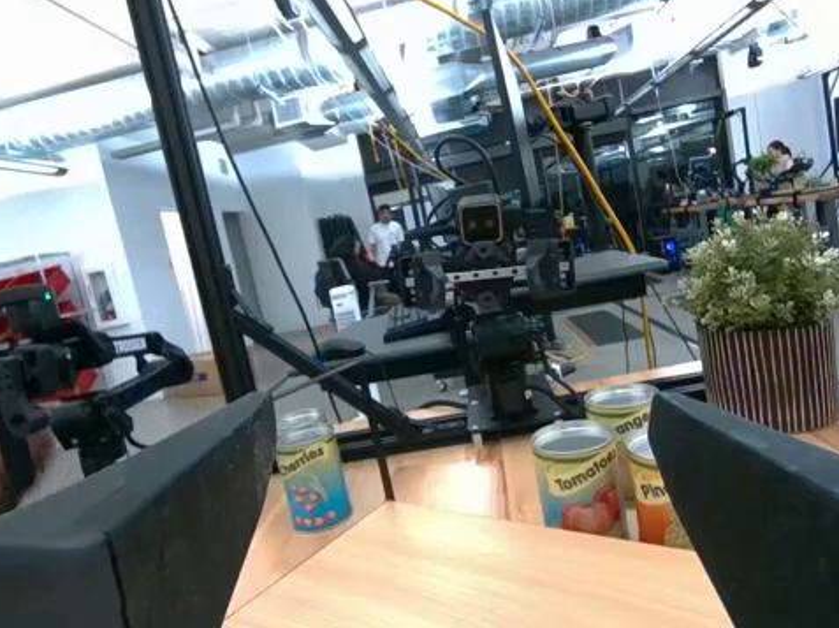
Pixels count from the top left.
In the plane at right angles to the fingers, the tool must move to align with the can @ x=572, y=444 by 11.6cm to the right and 20.6cm down.
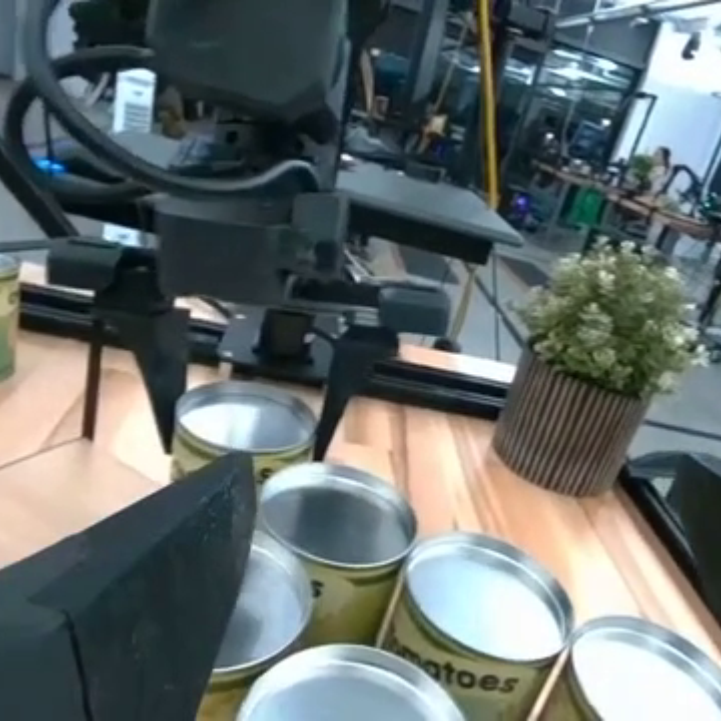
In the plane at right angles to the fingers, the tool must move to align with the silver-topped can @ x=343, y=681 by 3.3cm to the left and 10.2cm down.
